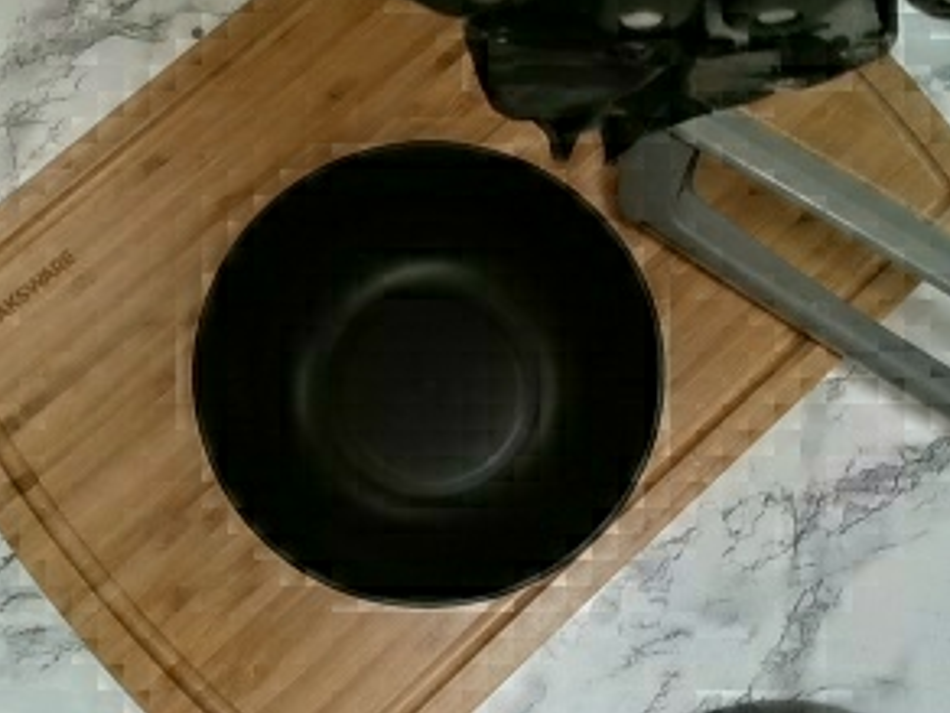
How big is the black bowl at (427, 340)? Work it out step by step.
Actual size ~ 16.6 cm
Opposite edges: (196, 374), (662, 374)
Apparent size = 662 - 196 = 466 px
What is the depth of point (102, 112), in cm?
47.0
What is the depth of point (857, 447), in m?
0.428
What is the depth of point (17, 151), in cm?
47.1
